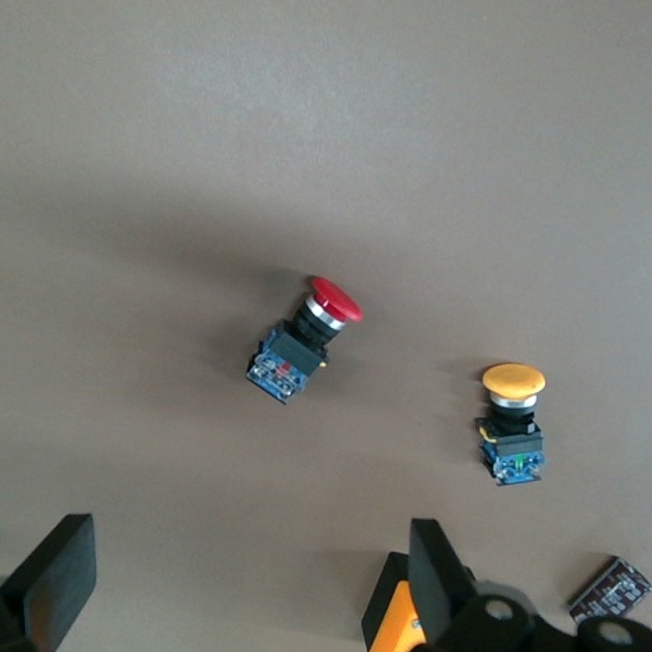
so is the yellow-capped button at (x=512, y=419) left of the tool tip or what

no

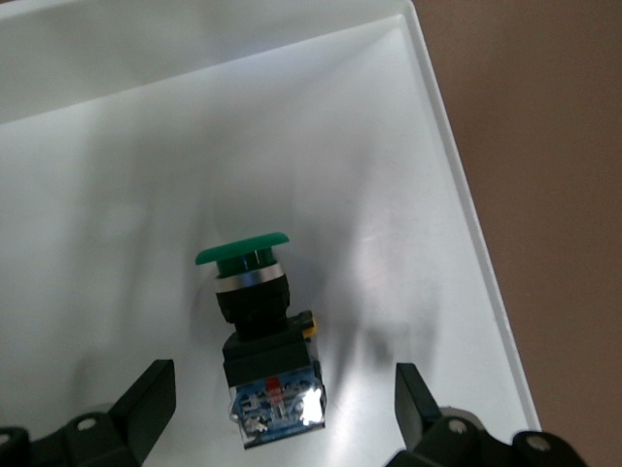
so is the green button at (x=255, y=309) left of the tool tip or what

yes

